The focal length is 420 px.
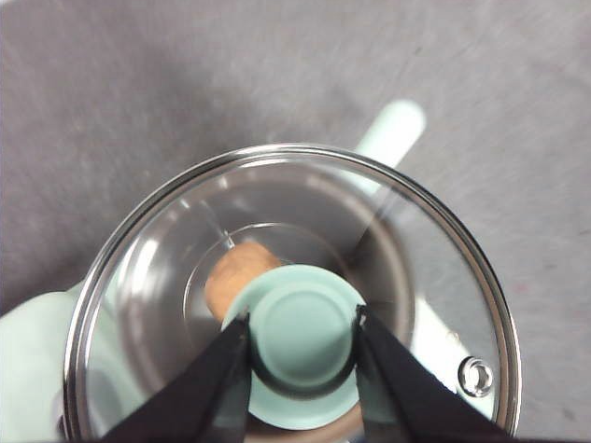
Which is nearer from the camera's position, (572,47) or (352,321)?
(352,321)

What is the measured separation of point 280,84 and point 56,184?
227 mm

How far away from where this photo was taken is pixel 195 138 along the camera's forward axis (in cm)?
40.1

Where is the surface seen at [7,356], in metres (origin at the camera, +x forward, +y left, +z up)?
(0.255, 0.170, -0.080)

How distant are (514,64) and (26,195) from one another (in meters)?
0.497

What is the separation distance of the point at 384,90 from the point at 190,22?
0.211 m

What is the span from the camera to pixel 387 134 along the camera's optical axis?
0.285m

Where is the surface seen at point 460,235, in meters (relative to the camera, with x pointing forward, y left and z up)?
(0.169, -0.066, -0.006)

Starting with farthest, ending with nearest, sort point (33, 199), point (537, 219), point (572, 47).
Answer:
point (572, 47) → point (537, 219) → point (33, 199)

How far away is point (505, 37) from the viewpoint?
1.521ft

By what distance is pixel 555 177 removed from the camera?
416mm

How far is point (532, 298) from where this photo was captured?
1.240 ft

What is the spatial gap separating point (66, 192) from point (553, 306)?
44.3cm

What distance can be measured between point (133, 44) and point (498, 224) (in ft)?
1.299

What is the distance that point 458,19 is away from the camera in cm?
46.7

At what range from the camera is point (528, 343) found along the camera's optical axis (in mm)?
366

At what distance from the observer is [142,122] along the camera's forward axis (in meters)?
0.402

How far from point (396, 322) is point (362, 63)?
338 millimetres

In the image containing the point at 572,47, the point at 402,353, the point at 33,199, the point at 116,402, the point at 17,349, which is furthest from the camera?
the point at 572,47

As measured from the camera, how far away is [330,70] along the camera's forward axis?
43.5 centimetres

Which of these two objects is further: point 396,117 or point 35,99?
point 35,99

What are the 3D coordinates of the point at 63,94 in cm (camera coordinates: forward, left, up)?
(40.6, 21.8, 12.0)

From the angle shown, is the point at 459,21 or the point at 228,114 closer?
the point at 228,114
